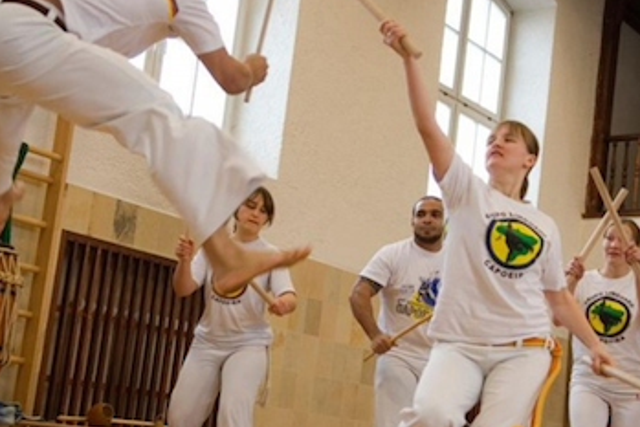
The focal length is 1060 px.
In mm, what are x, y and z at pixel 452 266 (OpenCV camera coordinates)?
(463, 188, 3732)

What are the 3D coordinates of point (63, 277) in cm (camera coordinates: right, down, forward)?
(-166, 41, 674)

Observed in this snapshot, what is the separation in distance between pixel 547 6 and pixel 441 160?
834 cm

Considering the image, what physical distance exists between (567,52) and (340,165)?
401 cm

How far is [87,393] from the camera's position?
6.87 m

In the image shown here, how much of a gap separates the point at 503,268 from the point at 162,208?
4.26 metres

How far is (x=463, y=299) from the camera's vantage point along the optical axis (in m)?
3.67

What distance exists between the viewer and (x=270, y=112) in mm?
8234

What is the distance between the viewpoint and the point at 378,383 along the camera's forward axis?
527cm

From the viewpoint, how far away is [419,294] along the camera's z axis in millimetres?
5278

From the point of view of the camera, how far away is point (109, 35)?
2.90m

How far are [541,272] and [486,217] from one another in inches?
12.9

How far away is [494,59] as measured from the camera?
11402 mm

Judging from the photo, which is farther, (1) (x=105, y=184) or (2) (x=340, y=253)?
(2) (x=340, y=253)

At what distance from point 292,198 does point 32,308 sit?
2530mm

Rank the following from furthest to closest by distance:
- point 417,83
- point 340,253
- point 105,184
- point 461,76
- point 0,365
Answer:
1. point 461,76
2. point 340,253
3. point 105,184
4. point 0,365
5. point 417,83

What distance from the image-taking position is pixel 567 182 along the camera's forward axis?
11454mm

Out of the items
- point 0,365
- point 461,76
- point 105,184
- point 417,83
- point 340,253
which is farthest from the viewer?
point 461,76

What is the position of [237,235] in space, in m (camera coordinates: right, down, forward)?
(-0.42, 0.11, 5.35)

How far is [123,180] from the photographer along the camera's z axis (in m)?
7.25

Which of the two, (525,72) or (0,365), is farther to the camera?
(525,72)

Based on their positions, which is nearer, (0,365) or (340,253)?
(0,365)

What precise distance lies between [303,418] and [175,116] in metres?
5.89
